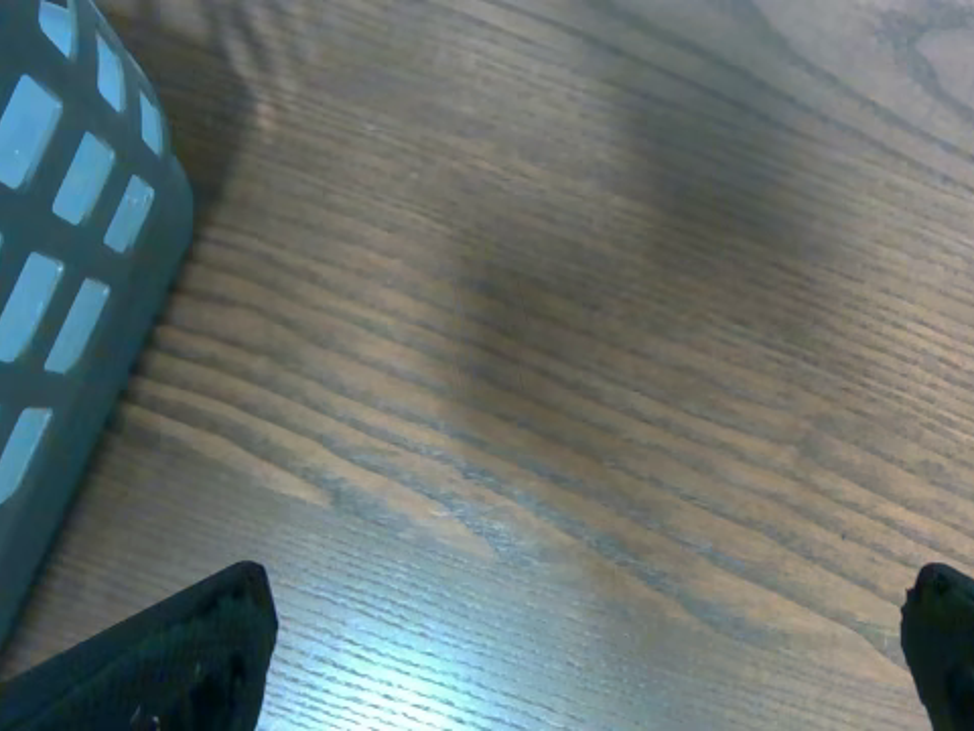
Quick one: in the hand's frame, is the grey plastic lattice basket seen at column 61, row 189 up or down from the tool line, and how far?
42 millimetres up
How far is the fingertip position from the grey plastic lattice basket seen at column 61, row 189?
157 millimetres
